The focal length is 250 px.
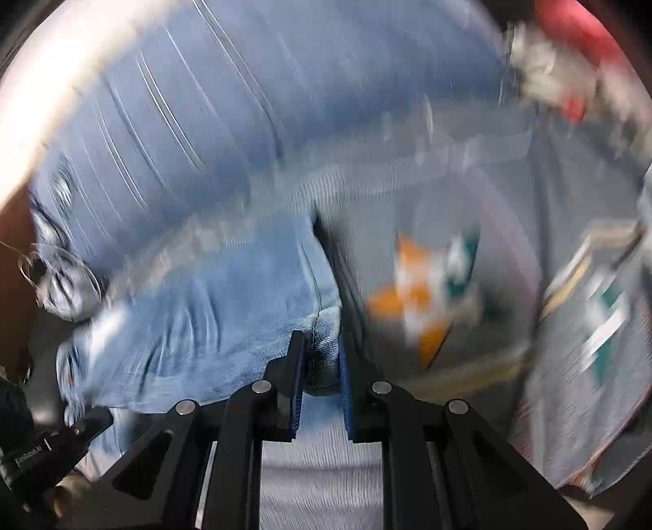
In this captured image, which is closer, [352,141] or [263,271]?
[263,271]

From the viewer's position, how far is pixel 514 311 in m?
0.12

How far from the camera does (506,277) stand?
0.14 m

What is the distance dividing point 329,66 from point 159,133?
301mm

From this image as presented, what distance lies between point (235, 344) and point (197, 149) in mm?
334

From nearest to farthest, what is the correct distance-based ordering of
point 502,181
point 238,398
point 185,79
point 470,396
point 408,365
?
point 238,398 < point 470,396 < point 408,365 < point 502,181 < point 185,79

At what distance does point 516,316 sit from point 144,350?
1.174 feet

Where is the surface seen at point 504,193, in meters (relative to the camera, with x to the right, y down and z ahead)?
(0.164, -0.071, 0.171)

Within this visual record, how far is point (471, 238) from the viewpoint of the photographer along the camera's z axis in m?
0.17

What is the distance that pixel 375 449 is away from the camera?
0.414 ft

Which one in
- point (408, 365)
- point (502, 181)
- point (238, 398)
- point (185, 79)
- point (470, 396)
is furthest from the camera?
point (185, 79)

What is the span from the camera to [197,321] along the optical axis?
8.80 inches

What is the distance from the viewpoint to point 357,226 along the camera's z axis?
0.22m

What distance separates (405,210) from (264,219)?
6.43 inches

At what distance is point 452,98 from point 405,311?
359 mm

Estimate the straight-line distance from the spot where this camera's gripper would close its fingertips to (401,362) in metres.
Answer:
0.05

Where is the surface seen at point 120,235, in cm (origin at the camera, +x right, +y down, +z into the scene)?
(-44.8, -8.6, 43.1)

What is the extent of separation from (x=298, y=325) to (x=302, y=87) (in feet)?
1.07

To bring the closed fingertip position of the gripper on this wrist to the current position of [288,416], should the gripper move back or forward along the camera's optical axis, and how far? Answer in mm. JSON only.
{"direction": "back", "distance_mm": 62}

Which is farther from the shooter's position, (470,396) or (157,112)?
(157,112)

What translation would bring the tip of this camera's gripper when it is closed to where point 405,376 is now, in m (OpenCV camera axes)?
(0.047, 0.022, 0.000)

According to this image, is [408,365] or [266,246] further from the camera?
[266,246]

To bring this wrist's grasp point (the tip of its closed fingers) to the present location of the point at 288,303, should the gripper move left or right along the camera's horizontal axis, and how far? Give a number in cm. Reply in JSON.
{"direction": "left", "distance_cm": 2.4}

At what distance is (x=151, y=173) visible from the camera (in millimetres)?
360

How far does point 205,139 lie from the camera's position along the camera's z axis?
1.100 feet

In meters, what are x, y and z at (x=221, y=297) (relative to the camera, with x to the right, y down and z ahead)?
(-0.093, 0.022, 0.226)

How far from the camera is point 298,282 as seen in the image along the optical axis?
0.624ft
